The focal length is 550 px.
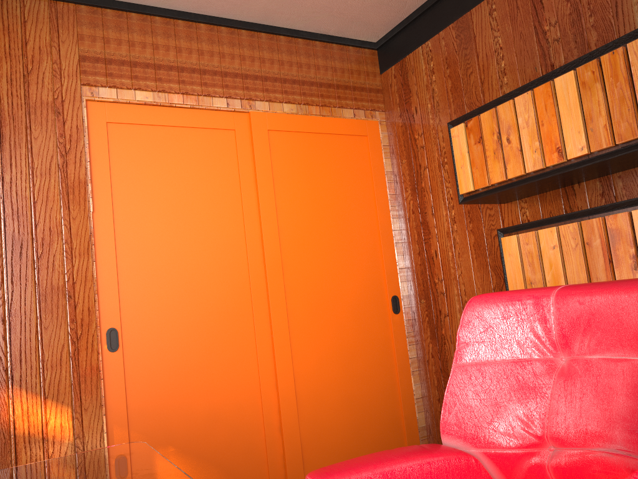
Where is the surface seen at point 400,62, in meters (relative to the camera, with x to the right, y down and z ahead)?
(0.50, -1.07, 3.34)

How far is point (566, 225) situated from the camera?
2038 millimetres

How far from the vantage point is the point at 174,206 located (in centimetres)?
280

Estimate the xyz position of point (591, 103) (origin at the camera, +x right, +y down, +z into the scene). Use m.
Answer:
(0.95, -0.47, 1.93)

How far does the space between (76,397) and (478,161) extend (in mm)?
2028

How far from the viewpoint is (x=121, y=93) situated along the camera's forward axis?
8.93 ft

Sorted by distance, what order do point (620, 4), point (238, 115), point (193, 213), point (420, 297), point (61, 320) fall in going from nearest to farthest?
point (620, 4)
point (61, 320)
point (193, 213)
point (238, 115)
point (420, 297)

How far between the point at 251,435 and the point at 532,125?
197 cm

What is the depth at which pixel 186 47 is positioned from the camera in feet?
9.55

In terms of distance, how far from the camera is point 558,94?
80.5 inches

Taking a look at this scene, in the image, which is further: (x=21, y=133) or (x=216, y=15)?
(x=216, y=15)

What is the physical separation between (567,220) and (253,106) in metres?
1.76

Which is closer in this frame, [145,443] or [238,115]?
[145,443]

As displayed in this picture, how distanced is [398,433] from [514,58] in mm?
2111

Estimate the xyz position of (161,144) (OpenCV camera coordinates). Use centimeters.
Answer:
(-80, -48, 282)

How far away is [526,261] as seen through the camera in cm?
220

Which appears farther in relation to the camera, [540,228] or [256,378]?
[256,378]

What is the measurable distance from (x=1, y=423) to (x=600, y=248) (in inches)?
94.9

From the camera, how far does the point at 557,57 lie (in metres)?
2.40

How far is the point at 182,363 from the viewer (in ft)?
8.86

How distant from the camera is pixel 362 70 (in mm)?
3457

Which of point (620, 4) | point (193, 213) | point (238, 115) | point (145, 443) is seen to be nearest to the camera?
point (145, 443)

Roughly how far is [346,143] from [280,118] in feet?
1.48
